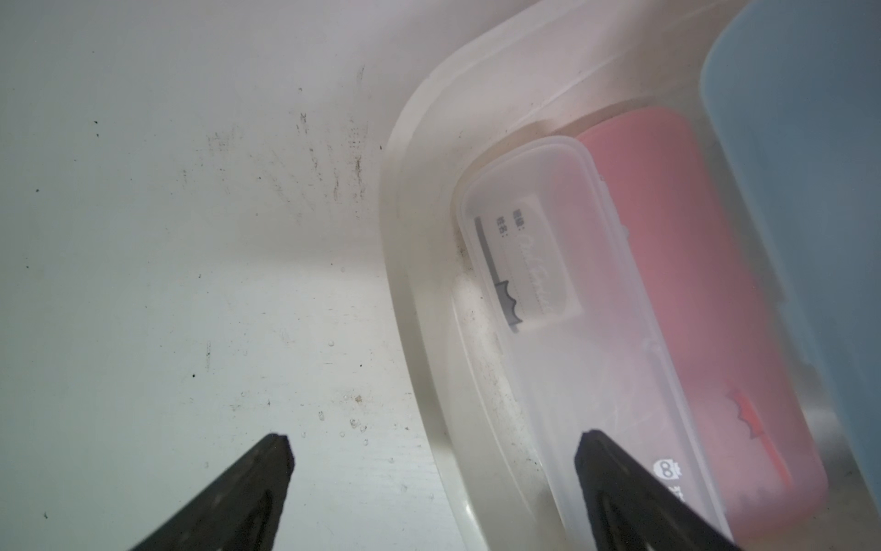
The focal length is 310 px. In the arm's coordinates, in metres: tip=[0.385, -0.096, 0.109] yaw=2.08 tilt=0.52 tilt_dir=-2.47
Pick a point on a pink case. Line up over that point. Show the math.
Pink case: pixel (671, 232)
Where the gripper would land: (450, 364)
Gap right in the picture ≈ 0.121 m
Gap up in the picture ≈ 0.072 m
Picture right, in the arm's axes = (cos(yaw), sin(yaw)) = (cos(2.08), sin(2.08)) = (-0.487, 0.873)
Picture up, in the arm's axes = (-sin(yaw), cos(yaw)) = (-0.873, -0.487)
Move = gap right × picture right + gap up × picture up = 0.121 × (-0.487, 0.873) + 0.072 × (-0.873, -0.487) = (-0.122, 0.071) m
Goal = tip + move = (0.385, -0.096) + (-0.122, 0.071) = (0.263, -0.025) m
Length of the move = √((-0.122)² + 0.071²) = 0.141 m
Already lined up (within 0.02 m)? 0.141 ≥ 0.02, so no
